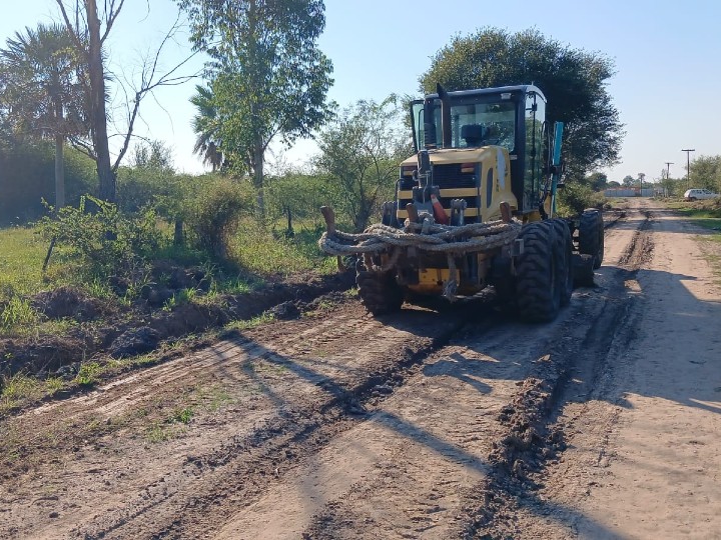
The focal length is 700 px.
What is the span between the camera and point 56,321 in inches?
371

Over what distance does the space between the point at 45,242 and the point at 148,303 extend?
5851 mm

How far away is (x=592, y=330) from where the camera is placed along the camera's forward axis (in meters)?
9.34

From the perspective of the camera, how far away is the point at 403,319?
1002 centimetres

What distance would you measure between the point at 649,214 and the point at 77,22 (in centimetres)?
3473

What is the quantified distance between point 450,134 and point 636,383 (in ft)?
16.1

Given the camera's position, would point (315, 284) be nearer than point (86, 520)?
No

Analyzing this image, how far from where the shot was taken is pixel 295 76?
20030 mm

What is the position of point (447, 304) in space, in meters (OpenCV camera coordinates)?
(1.33, 0.53, 10.81)

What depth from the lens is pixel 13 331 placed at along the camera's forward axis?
8719 millimetres

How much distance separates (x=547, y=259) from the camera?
9.25 meters

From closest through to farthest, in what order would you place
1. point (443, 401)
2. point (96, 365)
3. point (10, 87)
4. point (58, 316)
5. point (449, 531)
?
point (449, 531)
point (443, 401)
point (96, 365)
point (58, 316)
point (10, 87)

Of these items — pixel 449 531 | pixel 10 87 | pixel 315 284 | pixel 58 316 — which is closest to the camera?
pixel 449 531

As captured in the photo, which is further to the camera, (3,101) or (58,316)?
(3,101)

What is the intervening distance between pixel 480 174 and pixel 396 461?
206 inches

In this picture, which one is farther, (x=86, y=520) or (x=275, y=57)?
(x=275, y=57)

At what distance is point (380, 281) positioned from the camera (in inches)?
390

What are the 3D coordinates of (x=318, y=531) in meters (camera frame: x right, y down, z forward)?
(-0.24, 1.53, 4.11)

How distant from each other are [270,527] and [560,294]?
286 inches

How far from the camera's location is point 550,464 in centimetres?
511

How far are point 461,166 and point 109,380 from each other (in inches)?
205

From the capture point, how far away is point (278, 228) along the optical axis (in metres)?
22.0

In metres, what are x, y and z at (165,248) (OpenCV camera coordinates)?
(-3.88, -0.43, 13.89)
